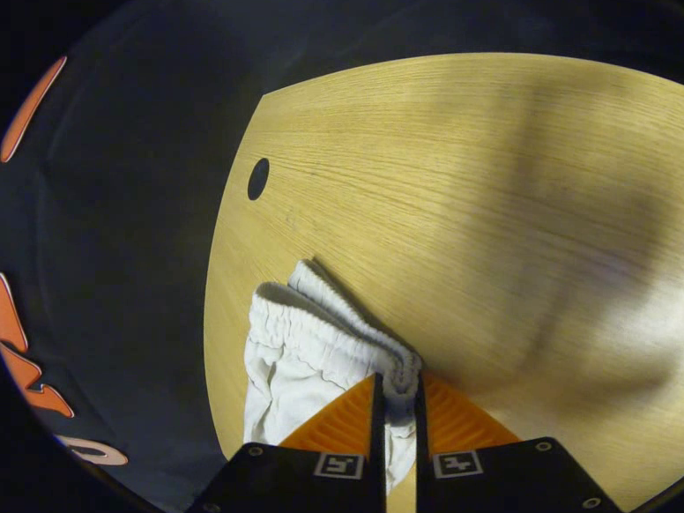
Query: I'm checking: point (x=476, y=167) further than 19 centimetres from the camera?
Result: no
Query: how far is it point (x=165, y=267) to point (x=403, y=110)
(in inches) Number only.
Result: 17.7
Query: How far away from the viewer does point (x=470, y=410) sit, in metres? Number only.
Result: 0.091
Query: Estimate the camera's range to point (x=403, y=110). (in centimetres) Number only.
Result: 17.6
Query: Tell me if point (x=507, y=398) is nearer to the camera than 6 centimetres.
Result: no
